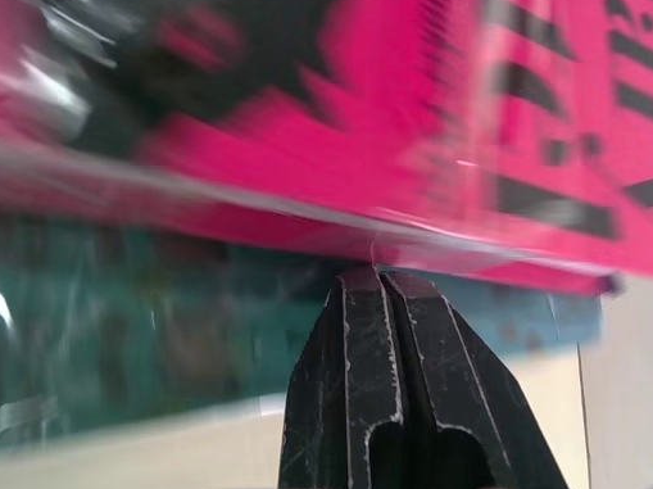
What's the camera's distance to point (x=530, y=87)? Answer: about 10.3 cm
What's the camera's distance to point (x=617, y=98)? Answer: about 11.9 cm
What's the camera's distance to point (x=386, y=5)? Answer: about 8.6 cm
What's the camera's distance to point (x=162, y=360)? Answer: about 8.9 cm
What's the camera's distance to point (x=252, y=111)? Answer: about 7.0 cm
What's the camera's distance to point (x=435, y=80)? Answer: about 8.9 cm
